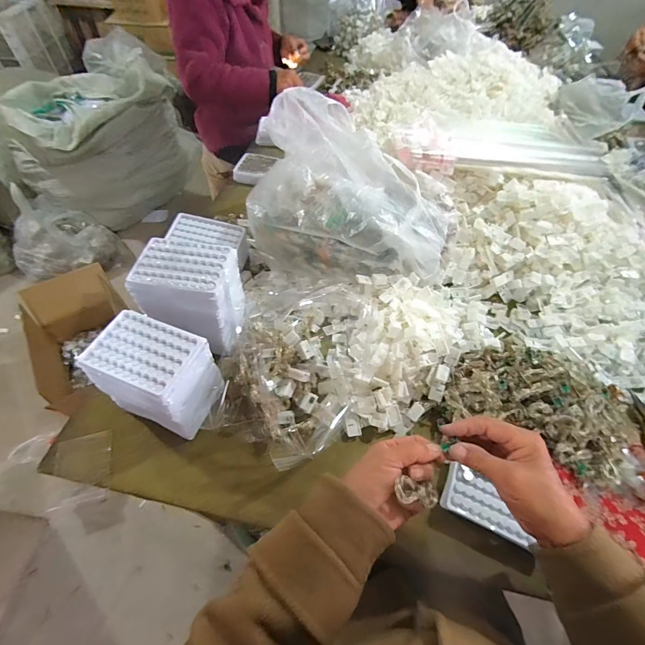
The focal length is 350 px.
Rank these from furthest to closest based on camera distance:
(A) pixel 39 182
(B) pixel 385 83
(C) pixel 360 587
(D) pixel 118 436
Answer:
(A) pixel 39 182 → (B) pixel 385 83 → (D) pixel 118 436 → (C) pixel 360 587

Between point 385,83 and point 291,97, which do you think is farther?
point 385,83

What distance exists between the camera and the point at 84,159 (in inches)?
59.86

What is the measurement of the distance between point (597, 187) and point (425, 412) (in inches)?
24.73

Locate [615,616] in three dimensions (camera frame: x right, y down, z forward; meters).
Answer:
(0.233, 0.233, 0.274)

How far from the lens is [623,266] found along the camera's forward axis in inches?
26.04

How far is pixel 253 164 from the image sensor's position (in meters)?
0.85

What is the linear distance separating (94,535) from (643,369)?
1.42 metres

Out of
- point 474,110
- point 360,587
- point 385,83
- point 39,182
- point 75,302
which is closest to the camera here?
point 360,587

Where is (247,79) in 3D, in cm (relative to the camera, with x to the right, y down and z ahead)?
(-22.1, -72.1, 102.6)

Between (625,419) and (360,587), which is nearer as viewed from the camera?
(360,587)

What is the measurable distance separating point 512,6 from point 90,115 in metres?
1.66

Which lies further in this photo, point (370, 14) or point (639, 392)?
point (370, 14)

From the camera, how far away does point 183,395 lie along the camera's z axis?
0.44 metres

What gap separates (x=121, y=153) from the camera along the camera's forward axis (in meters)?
1.61

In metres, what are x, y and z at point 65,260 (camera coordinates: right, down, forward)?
(-1.132, -0.273, 1.521)

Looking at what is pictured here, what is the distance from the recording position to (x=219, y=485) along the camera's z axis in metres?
0.46

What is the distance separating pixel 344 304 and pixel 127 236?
1626mm

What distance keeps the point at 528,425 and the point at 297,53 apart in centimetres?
134.7

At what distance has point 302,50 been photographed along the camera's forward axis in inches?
47.37

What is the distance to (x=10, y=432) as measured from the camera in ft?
3.92

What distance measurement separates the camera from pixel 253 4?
1.05m

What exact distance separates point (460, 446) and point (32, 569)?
4.001 ft
